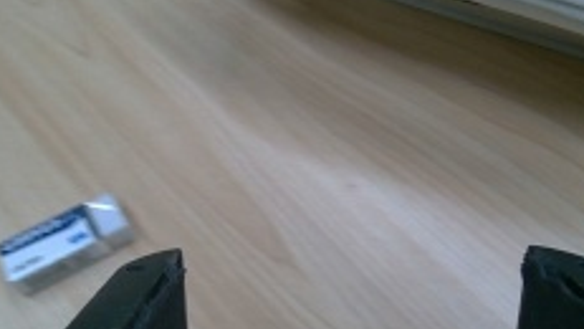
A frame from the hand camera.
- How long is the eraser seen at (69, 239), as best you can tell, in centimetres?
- 4 cm end to end.
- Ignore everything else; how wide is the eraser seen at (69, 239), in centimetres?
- Close to 2 cm.
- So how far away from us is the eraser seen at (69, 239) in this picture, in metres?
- The camera is 0.19 m from the eraser seen at (69, 239).
